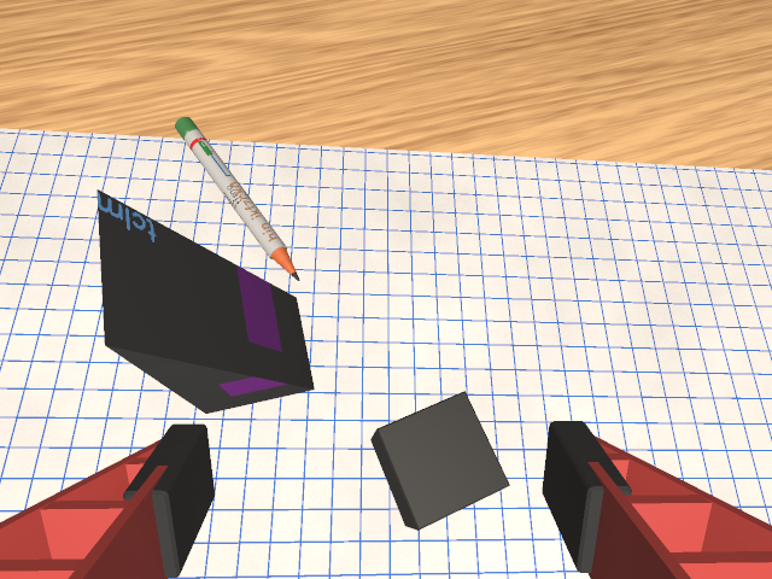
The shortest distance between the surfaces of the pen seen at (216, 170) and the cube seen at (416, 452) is 76 mm.
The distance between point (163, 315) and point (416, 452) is 95 mm.
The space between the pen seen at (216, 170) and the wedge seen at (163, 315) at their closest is 7 mm.
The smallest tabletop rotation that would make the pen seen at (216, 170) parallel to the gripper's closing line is 54 degrees.
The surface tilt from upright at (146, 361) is 0 degrees.
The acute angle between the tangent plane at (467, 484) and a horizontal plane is 0 degrees.
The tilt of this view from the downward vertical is 23 degrees.
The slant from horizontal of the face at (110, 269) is 66 degrees.
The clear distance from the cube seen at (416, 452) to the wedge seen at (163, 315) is 31 mm.
